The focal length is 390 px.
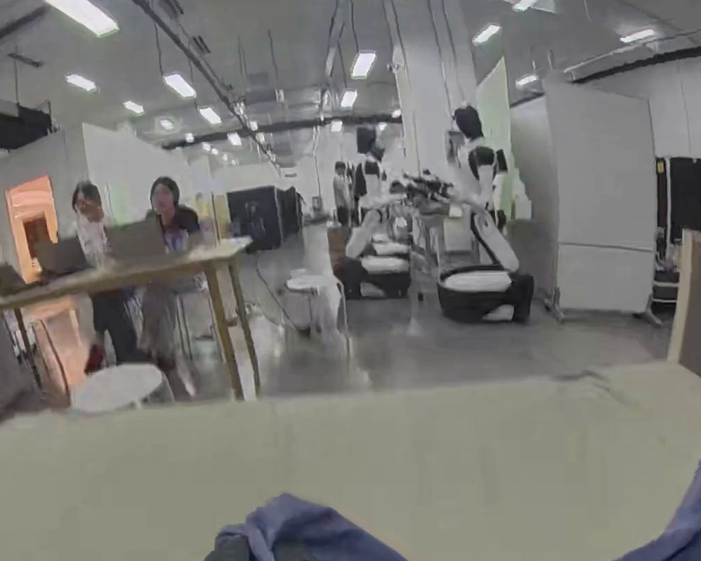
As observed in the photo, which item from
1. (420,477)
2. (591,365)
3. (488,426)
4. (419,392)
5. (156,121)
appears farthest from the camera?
(156,121)

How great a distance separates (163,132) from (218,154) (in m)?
1.262

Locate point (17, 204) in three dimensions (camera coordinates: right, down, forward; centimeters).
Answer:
(-591.6, -183.6, 546.0)

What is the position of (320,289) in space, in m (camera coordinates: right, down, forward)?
(-0.174, 0.049, 2.291)

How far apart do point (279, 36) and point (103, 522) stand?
27.890 feet

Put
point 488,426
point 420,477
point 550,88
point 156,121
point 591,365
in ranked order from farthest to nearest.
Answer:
point 156,121 > point 550,88 > point 591,365 > point 488,426 > point 420,477

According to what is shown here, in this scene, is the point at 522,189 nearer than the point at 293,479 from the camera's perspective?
No

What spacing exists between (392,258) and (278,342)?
152.5cm

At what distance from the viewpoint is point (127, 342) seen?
7.074 ft

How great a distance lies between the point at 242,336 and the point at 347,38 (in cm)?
670.0

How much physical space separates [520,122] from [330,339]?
101.46 inches

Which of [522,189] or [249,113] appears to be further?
[249,113]

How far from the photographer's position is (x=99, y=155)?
5822mm

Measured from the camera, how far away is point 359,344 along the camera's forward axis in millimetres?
2562

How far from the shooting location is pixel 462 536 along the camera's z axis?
1.456 feet

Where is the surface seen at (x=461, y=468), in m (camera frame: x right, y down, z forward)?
(0.198, 0.298, 0.594)

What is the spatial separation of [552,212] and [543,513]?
2.872m

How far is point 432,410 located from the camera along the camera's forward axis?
785 millimetres

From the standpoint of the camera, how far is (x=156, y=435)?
708 mm

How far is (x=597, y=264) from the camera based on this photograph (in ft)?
9.201

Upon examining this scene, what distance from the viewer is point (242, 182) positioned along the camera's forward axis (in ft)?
25.260

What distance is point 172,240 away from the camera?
173.9cm

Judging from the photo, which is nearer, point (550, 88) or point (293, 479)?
point (293, 479)
